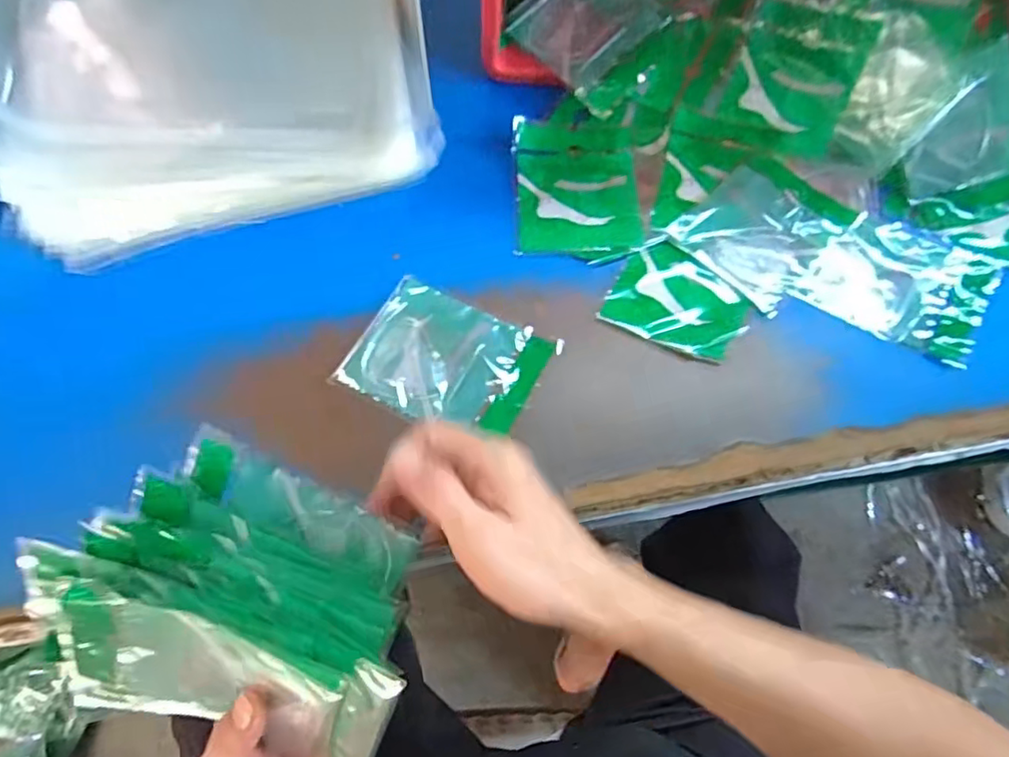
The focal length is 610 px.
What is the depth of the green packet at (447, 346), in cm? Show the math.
Opposite edges: (367, 326), (528, 398)
True size: about 13.2 cm
Apparent size = sqrt((528 - 367)^2 + (398 - 326)^2) = 176 px
Distance from the camera = focal length * true size / apparent size = 610 * 13.2 / 176 = 45.8 cm
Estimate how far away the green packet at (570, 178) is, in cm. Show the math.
Opposite edges: (577, 121), (577, 256)
True size: about 11.7 cm
Apparent size = 256 - 121 = 135 px
Distance from the camera = focal length * true size / apparent size = 610 * 11.7 / 135 = 52.9 cm
